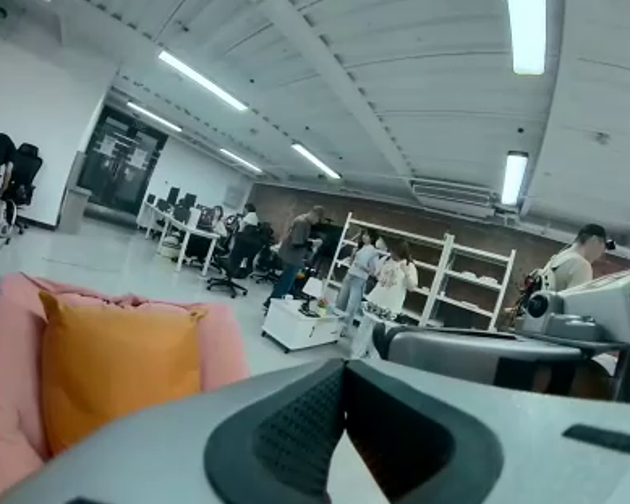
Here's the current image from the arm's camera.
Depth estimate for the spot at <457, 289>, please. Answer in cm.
The spot at <457, 289> sits about 360.9 centimetres away.
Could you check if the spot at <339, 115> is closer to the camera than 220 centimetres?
no
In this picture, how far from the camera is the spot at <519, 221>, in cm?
It's roughly 311.9 centimetres from the lens.
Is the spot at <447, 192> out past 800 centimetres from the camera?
no
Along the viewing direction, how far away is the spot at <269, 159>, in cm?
It's roughly 540.1 centimetres from the lens.
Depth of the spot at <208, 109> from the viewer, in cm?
About 398.8 centimetres.
